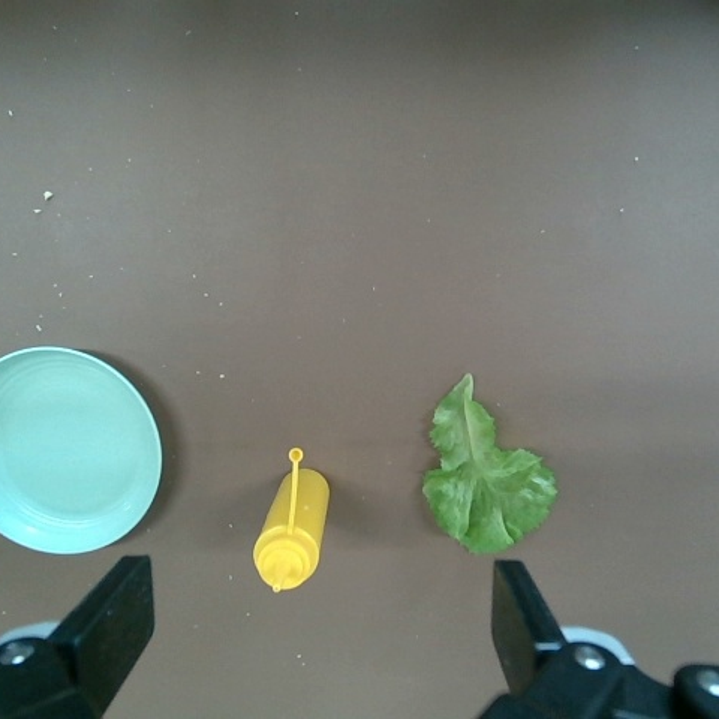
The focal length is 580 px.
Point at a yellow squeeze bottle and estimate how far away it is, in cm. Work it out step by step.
Location: (291, 539)
Endpoints: (268, 513), (323, 533)
Size in the image = √((323 − 268)² + (533 − 513)²) = 59 px
Physical size ≈ 4.5 cm
Depth = focal length × physical size ÷ size in the image = 580 × 4.5 ÷ 59 = 44.2 cm
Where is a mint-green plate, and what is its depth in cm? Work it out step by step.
Location: (54, 438)
Endpoints: (56, 348), (56, 553)
Size in the image = 553 − 348 = 205 px
Physical size ≈ 19.7 cm
Depth = focal length × physical size ÷ size in the image = 580 × 19.7 ÷ 205 = 55.7 cm
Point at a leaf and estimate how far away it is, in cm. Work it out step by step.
Location: (490, 495)
Endpoints: (433, 424), (524, 533)
Size in the image = √((524 − 433)² + (533 − 424)²) = 142 px
Physical size ≈ 13.9 cm
Depth = focal length × physical size ÷ size in the image = 580 × 13.9 ÷ 142 = 56.8 cm
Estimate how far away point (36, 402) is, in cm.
54.5
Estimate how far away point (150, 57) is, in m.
0.51
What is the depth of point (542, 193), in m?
0.52
